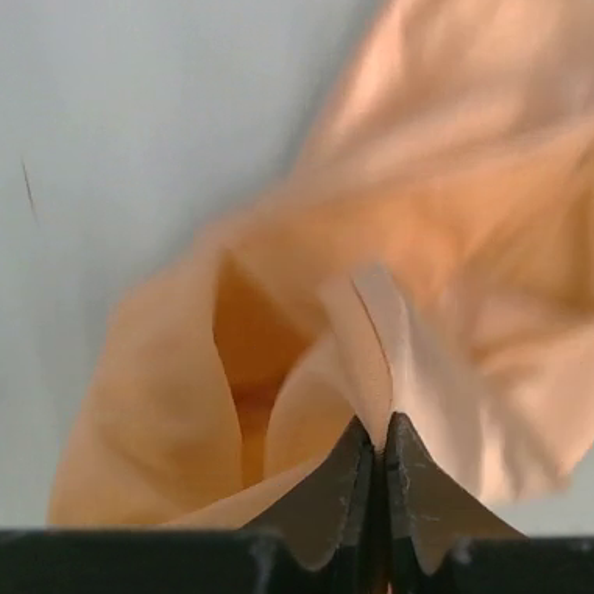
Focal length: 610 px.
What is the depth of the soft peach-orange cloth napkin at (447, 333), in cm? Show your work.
Physical size ≈ 19.1 cm
Opposite edges: (278, 186), (584, 451)
Size in pixels = √((584 − 278)² + (451 − 186)²) = 405 px
Depth = focal length × physical size ÷ size in pixels = 610 × 19.1 ÷ 405 = 28.8 cm
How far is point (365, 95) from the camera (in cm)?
28.2
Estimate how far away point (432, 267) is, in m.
0.284
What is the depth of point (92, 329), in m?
0.285
